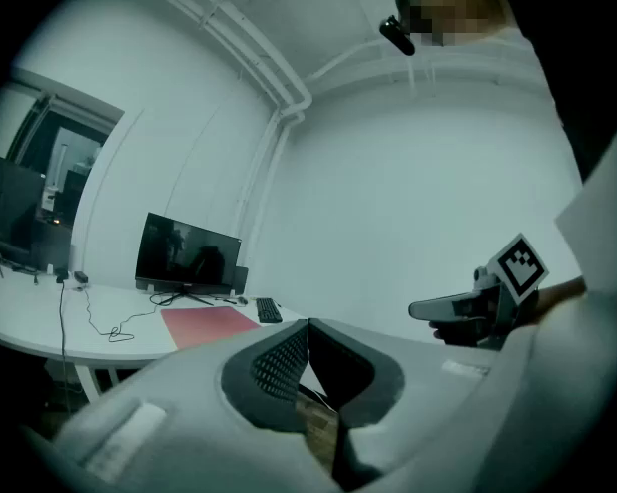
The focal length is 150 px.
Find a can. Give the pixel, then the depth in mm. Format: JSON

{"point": null, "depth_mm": null}

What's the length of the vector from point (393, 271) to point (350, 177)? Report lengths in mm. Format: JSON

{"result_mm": 884}

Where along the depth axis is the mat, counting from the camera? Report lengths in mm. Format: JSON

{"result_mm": 586}

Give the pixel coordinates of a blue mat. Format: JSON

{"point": null}

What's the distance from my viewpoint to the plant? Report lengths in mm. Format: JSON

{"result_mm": null}

